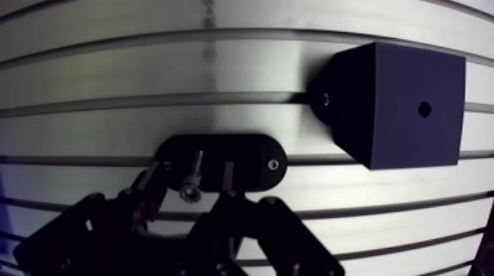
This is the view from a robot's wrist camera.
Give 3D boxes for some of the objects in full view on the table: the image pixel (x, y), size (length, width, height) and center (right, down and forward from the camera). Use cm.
black box: [387, 106], [9.5, 7.3, 7.1], [9.7, -2.5, 18.1] cm

